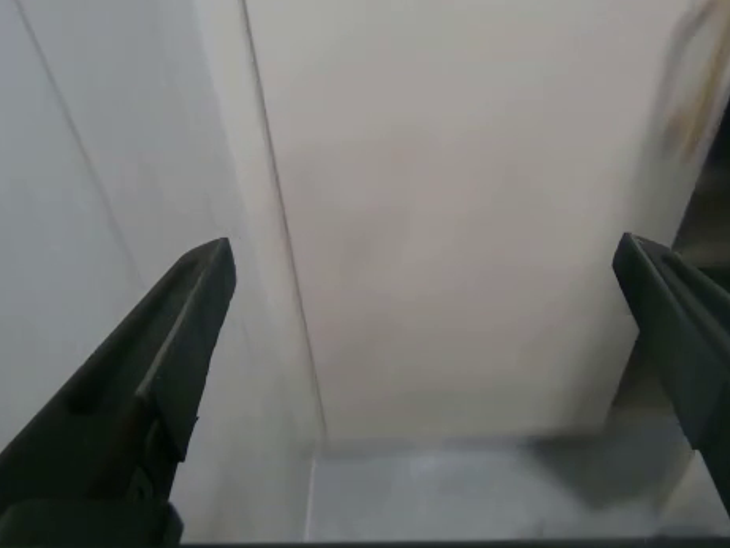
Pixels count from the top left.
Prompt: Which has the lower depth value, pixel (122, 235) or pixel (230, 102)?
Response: pixel (122, 235)

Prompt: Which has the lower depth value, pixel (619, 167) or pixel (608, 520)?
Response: pixel (619, 167)

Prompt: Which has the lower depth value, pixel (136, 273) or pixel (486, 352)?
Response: pixel (136, 273)

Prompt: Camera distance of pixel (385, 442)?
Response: 77.4 cm

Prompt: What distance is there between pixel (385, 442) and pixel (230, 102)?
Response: 54.0 cm

